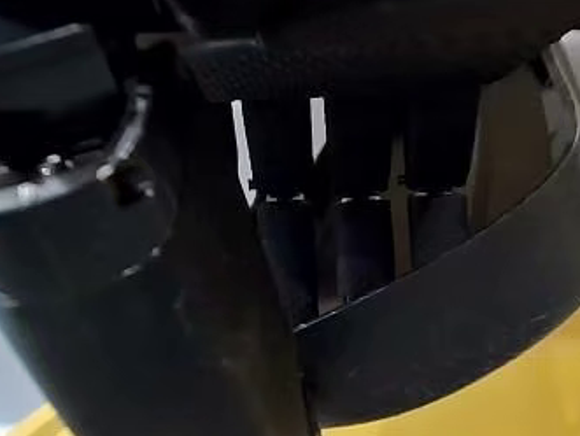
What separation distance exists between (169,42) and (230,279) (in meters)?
0.027

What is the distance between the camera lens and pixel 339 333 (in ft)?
0.276

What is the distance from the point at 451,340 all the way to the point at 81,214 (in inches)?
2.28

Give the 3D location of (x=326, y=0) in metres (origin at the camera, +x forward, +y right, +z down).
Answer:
(0.055, 0.004, -0.021)

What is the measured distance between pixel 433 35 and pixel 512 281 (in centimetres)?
4.4

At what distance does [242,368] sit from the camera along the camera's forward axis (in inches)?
2.59

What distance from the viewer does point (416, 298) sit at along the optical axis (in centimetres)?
8.2

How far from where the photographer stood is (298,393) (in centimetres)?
7.6

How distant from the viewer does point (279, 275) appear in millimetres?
130

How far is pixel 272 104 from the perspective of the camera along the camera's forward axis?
0.130m

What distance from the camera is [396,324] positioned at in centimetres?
8.2

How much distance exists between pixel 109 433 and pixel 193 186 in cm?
3.3

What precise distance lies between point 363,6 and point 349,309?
46mm

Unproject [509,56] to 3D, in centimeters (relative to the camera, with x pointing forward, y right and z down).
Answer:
(6.2, 2.5, -1.8)

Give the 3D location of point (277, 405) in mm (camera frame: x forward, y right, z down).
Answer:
(71, -2, 26)

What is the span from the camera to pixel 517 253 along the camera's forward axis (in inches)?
3.28

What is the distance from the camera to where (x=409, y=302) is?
0.082m

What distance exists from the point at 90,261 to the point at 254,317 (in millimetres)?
23
